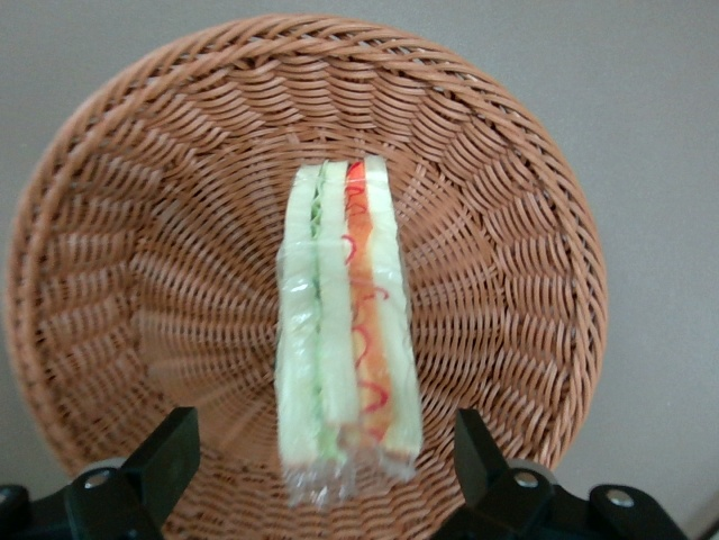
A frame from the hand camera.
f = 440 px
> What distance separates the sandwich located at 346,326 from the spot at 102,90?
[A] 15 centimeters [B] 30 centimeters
A
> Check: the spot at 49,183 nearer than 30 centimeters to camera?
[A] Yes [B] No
A
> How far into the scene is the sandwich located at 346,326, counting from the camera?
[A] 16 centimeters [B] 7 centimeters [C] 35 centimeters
A
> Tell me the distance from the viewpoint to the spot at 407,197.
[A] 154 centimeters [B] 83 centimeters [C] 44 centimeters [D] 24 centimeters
D
